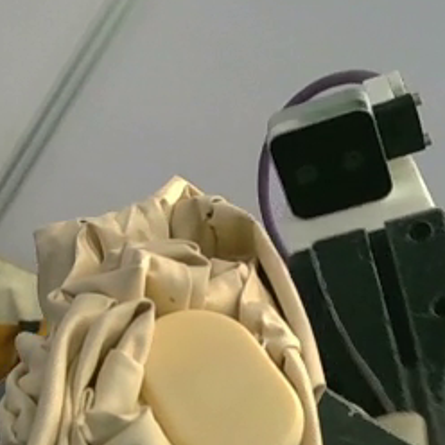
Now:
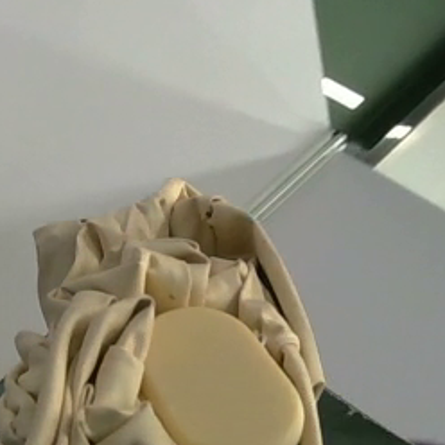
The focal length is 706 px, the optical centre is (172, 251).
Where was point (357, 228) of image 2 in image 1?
out of view
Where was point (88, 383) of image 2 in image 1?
moved
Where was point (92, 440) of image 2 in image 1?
moved
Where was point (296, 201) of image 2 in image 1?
out of view
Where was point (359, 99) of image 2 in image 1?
out of view
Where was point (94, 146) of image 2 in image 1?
out of view
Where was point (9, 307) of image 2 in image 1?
out of view
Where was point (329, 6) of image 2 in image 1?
out of view
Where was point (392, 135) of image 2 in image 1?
out of view
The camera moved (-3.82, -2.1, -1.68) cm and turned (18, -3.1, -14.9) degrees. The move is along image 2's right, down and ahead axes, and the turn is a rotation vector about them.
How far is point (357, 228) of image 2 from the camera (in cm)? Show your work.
In image 1: out of view, so can't triangulate
Depth by eye ≈ 105.5 cm
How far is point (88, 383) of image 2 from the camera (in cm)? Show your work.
In image 1: it moved, so can't triangulate
Depth by eye ≈ 9.1 cm
